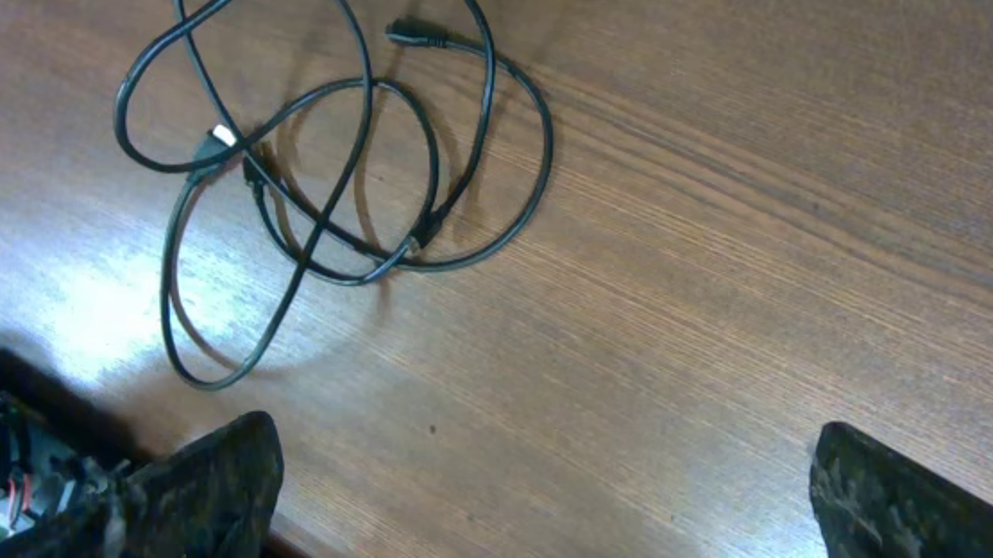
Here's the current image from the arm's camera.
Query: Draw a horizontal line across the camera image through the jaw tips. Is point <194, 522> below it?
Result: Yes.
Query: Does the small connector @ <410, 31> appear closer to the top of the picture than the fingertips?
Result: Yes.
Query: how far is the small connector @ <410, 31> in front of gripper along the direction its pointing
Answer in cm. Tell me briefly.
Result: Around 33.1 cm forward.
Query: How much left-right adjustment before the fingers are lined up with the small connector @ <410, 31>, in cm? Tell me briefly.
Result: It comes to 9.5 cm to the left.
